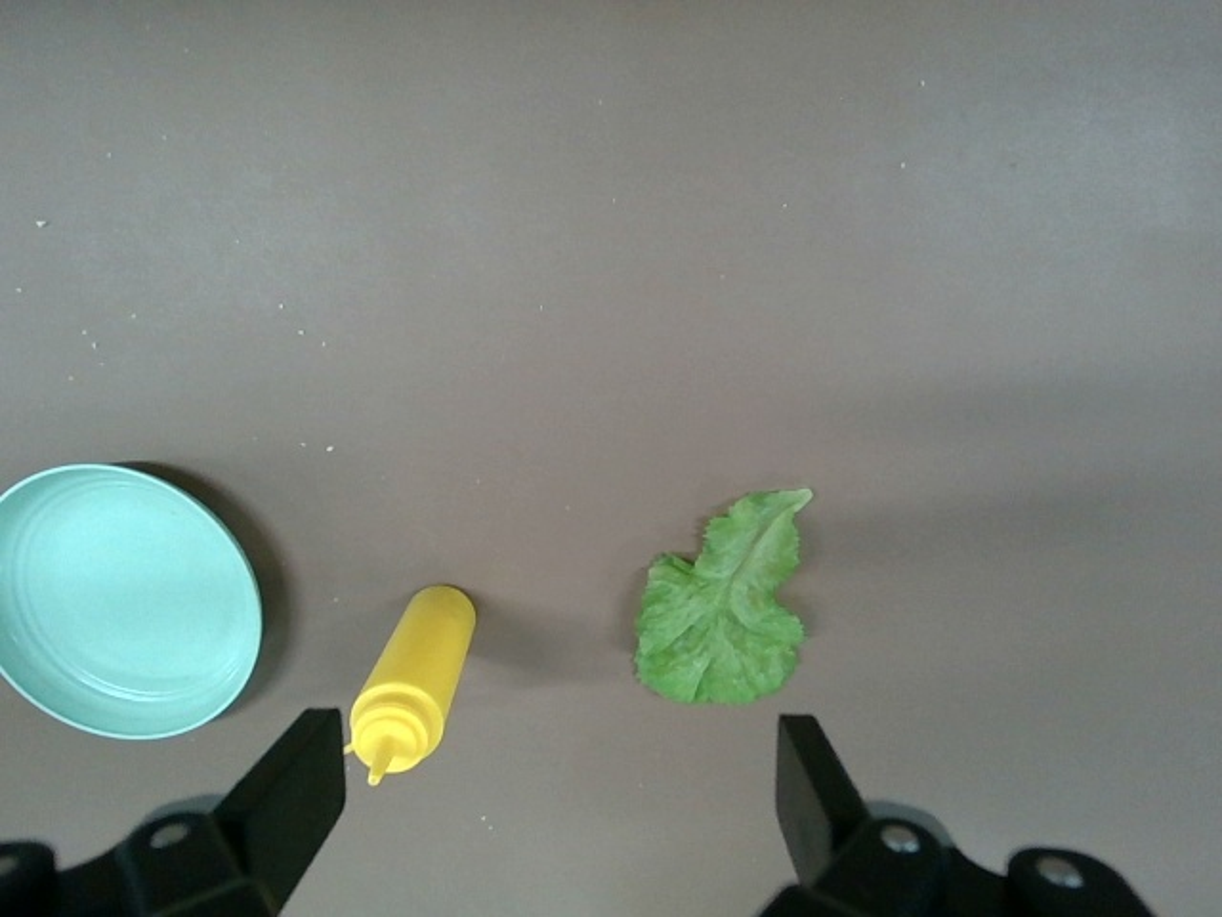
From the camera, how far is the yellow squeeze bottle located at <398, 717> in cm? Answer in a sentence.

That's 35.8 cm.

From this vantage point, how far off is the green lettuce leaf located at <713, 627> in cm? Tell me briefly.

About 49.6 cm.

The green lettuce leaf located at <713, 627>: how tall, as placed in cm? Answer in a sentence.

Its top is 2.3 cm up.

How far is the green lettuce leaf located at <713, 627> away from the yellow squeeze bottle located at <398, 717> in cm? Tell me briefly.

~22.0 cm

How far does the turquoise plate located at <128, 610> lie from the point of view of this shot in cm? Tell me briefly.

Around 51.5 cm.

